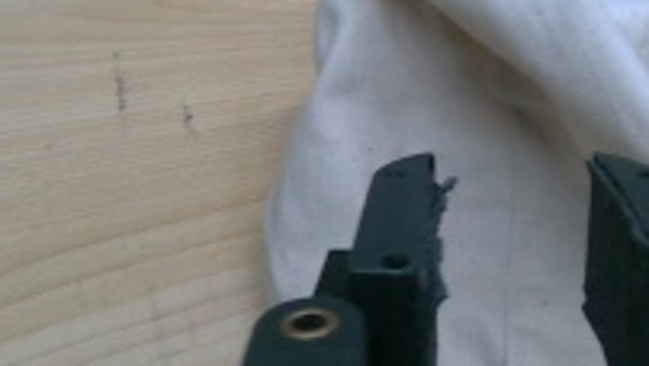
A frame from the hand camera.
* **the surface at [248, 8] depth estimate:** 0.291 meters
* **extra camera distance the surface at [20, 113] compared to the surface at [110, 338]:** 0.046 meters
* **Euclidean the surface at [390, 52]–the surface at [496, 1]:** 0.048 meters
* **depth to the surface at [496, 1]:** 0.160 meters
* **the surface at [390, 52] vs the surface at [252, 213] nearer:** The surface at [390, 52]
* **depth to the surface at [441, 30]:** 0.197 meters
